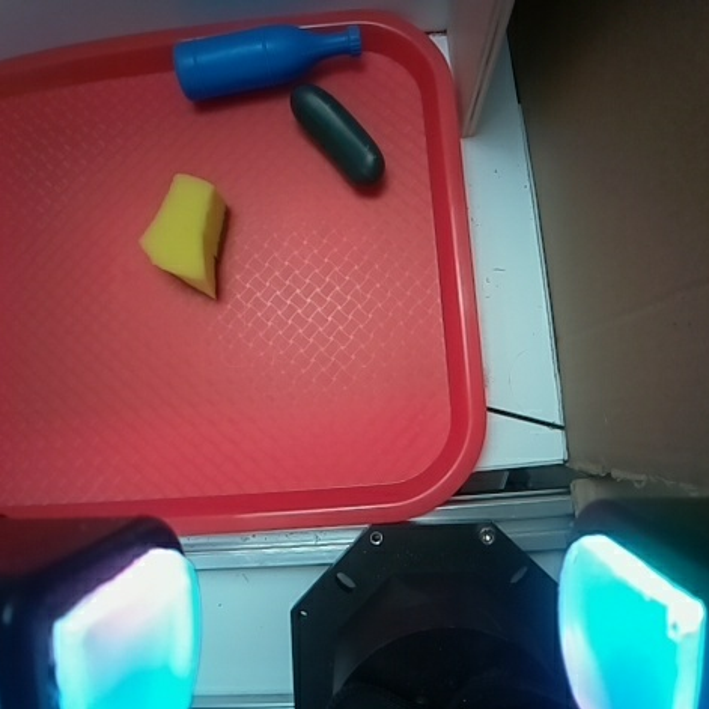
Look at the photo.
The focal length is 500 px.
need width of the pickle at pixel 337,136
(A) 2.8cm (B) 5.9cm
A
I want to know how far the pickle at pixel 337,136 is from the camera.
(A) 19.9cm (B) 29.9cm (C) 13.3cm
B
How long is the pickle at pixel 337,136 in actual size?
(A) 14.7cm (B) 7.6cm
B
